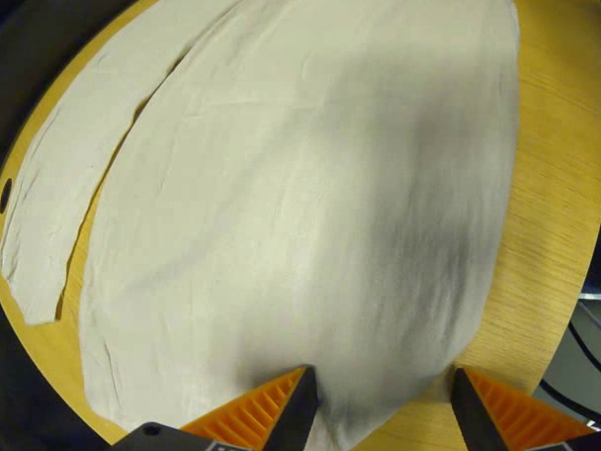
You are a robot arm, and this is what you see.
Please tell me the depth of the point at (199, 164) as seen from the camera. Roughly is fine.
about 0.16 m
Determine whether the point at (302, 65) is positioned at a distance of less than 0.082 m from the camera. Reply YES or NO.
NO
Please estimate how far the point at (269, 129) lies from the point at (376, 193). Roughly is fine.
about 0.07 m
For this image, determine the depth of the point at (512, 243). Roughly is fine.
about 0.11 m
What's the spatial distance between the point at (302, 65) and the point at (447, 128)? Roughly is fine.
about 0.09 m
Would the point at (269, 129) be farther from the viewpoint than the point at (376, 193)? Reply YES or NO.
YES
